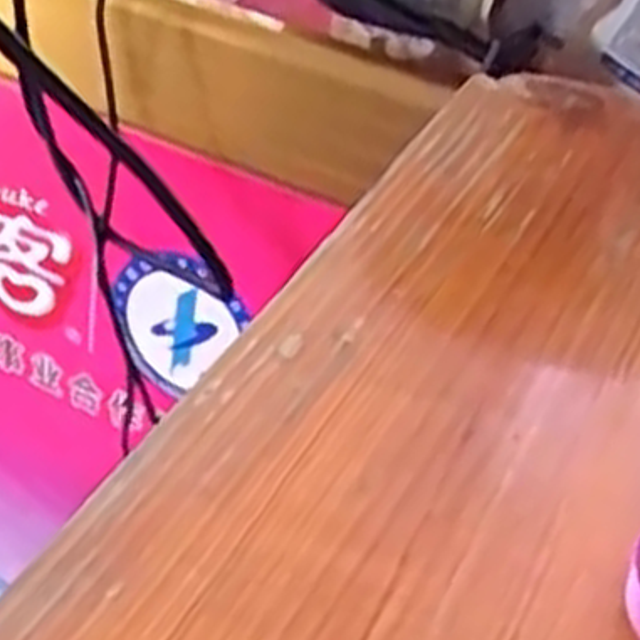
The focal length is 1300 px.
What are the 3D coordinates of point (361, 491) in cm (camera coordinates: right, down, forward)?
(0.9, 3.8, 29.3)

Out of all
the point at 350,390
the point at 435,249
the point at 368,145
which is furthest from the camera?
the point at 368,145

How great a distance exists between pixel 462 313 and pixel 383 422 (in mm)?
55

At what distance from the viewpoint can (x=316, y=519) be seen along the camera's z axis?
286mm

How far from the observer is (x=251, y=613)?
0.262 metres

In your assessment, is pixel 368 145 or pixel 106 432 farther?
pixel 106 432

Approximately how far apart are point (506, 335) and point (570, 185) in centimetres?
8.4

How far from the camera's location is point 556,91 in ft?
1.572

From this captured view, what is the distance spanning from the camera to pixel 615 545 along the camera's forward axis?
288 millimetres

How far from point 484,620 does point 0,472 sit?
1.913 ft

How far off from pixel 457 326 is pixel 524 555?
0.088m

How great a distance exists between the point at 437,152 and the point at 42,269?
0.328 metres

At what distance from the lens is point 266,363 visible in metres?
0.334

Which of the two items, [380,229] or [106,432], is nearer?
[380,229]

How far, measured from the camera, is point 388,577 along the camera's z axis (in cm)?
27.3

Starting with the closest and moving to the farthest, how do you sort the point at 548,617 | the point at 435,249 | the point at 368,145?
the point at 548,617 < the point at 435,249 < the point at 368,145

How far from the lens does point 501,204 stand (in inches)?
15.95

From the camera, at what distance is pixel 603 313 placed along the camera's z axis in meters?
0.354

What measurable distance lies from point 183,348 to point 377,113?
0.657ft

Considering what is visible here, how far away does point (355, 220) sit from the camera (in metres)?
0.399

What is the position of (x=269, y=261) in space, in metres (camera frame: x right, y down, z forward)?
(-0.025, -0.029, 0.631)

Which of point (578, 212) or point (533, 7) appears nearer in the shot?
point (578, 212)

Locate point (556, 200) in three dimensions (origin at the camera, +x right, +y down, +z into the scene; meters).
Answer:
(0.073, -0.037, 0.407)
